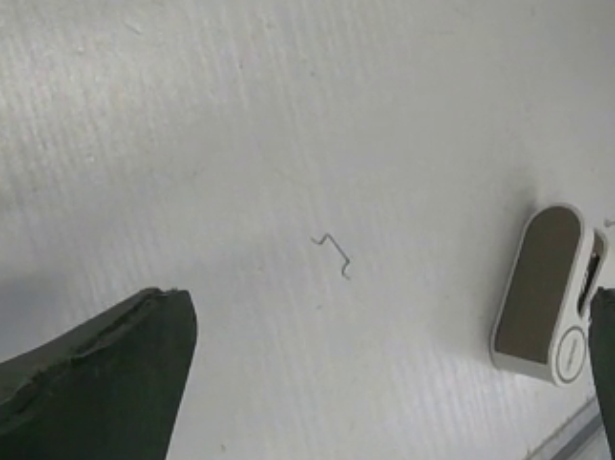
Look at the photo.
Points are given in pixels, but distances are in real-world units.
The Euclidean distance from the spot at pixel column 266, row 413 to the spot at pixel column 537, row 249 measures 0.122 m.
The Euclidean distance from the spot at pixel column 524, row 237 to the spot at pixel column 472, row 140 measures 0.048 m.
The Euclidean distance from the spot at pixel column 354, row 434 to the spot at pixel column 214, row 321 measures 0.066 m.
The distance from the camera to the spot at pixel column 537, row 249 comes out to 0.275 m.
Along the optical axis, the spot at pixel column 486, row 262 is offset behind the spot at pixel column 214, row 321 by 0.068 m.
